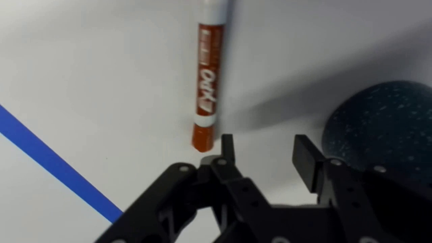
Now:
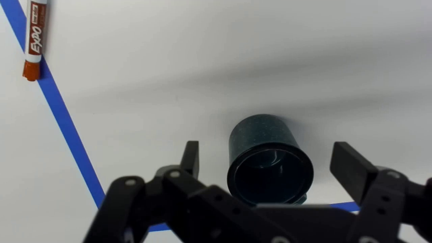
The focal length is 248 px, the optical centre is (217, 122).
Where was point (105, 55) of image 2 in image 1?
[83, 64]
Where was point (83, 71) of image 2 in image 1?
[60, 102]
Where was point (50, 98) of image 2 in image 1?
[34, 155]
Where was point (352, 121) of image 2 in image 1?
out of view
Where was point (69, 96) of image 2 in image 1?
[59, 145]
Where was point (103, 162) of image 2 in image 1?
hidden
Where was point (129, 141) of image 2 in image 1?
hidden
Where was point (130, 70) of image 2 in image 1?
[135, 77]
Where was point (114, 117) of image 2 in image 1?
[137, 157]
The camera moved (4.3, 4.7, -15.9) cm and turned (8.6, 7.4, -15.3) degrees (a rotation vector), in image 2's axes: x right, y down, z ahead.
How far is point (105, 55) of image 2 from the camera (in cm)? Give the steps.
Same point in image 1: (83, 64)
Lens distortion: small
Without the rotation = (83, 64) rotated by (-8.6, -7.4, 15.3) degrees = (61, 60)
Parallax in x = 61 − 105 = -44 px
Pixels from centre = 61 − 217 = -156 px
Depth = (focal length × move right − pixels from centre × move ahead) / parallax = (248 × 4.3 − (-156) × (-15.9)) / (-44) = (1066.4 − 2480.4) / (-44) = -1414 / (-44) = 32.1 cm
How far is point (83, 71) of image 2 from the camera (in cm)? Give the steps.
Same point in image 1: (60, 102)
Lens distortion: small
Without the rotation = (60, 102) rotated by (-8.6, -7.4, 15.3) degrees = (21, 90)
Parallax in x = 21 − 83 = -62 px
Pixels from centre = 21 − 217 = -196 px
Depth = (focal length × move right − pixels from centre × move ahead) / parallax = (248 × 4.3 − (-196) × (-15.9)) / (-62) = (1066.4 − 3116.4) / (-62) = -2050 / (-62) = 33.1 cm
